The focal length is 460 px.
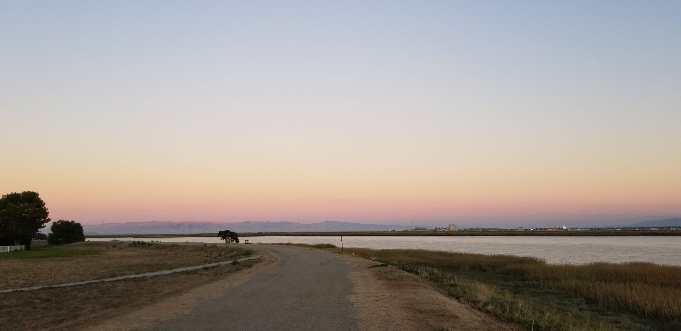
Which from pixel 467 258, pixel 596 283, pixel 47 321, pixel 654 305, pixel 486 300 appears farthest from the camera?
pixel 467 258

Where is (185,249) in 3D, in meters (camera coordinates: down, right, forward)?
(11.38, -21.11, 62.19)

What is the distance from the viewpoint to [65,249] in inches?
2813

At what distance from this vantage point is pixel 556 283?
27922 mm

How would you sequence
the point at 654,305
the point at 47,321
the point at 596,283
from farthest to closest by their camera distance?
the point at 596,283
the point at 654,305
the point at 47,321

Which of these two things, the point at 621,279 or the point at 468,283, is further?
the point at 621,279

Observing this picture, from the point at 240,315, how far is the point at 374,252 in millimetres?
40847

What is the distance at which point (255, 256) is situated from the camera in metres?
41.2

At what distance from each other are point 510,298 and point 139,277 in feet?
64.8

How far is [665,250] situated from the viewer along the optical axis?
62125 millimetres

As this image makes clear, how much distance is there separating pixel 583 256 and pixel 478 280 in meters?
30.3

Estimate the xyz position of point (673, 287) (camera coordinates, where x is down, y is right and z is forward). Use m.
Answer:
(6.74, 18.46, 25.31)

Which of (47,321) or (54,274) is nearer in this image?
(47,321)

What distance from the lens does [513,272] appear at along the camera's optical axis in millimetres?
34812

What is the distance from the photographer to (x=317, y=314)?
13.8 metres

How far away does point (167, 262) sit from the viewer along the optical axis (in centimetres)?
4269

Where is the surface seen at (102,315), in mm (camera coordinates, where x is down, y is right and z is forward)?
(4608, -7323, 14070)

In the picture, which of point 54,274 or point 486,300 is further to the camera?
point 54,274

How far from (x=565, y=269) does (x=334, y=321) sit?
85.0 feet

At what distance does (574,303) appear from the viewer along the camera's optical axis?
74.3 feet

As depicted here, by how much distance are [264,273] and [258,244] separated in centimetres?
4431

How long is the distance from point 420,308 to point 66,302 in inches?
516

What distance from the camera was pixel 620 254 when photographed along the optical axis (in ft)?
180
